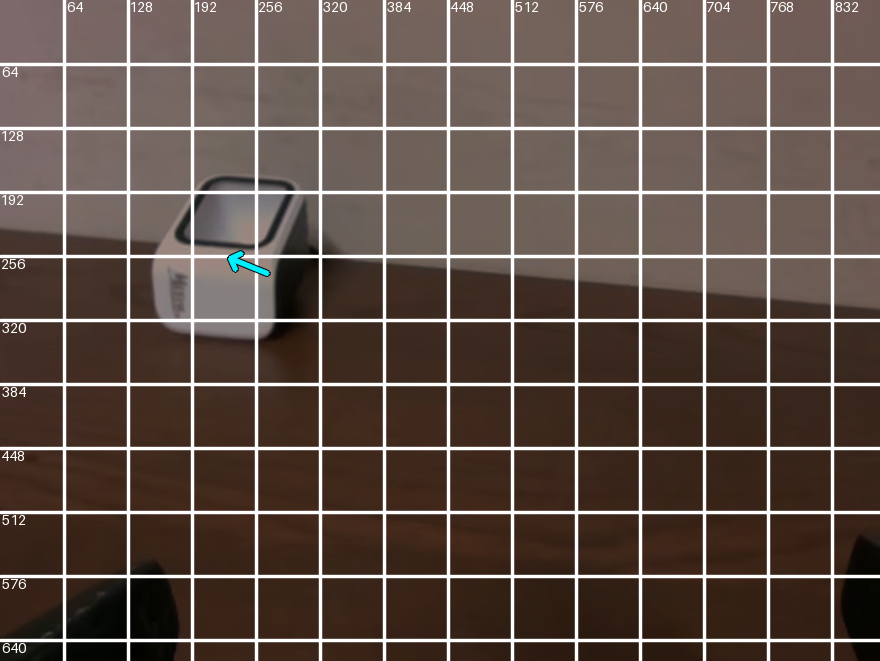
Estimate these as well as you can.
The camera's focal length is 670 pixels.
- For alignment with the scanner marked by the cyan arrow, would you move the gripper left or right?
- Left.
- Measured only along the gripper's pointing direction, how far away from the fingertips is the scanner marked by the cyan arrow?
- Roughly 37.2 centimeters.
